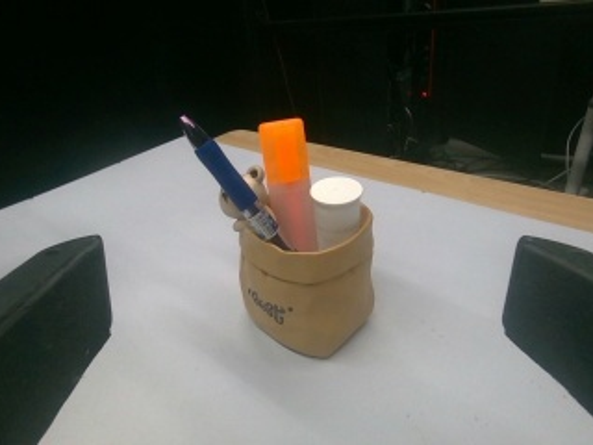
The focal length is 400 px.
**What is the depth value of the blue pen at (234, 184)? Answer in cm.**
About 20.0 centimeters.

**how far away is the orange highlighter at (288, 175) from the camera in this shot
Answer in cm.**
About 23.7 centimeters.

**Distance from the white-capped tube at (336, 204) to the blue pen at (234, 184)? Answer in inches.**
About 2.0 inches.

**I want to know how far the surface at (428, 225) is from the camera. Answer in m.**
About 0.354 meters.

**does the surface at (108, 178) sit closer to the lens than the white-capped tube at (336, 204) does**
No.

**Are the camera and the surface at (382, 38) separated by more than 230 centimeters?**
No.

